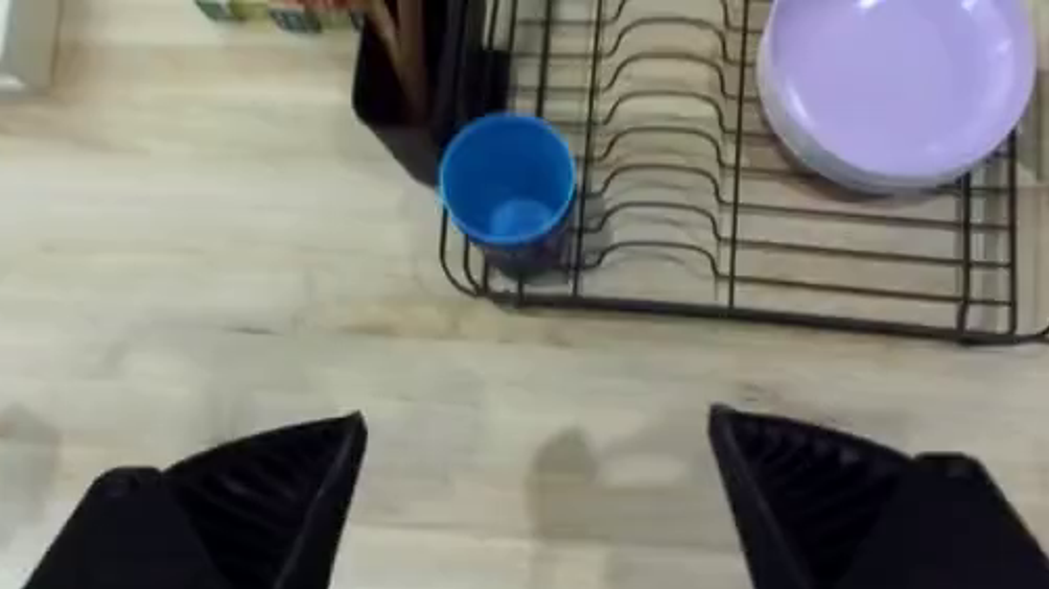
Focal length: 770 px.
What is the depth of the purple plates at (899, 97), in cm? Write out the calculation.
Physical span ≈ 17.2 cm
Endpoints: (761, 97), (1031, 97)
Span in pixels = 1031 − 761 = 270 px
Depth = focal length × physical span ÷ span in pixels = 770 × 17.2 ÷ 270 = 49.1 cm
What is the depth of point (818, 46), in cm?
53.2
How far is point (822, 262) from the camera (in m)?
0.552
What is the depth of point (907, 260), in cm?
54.7
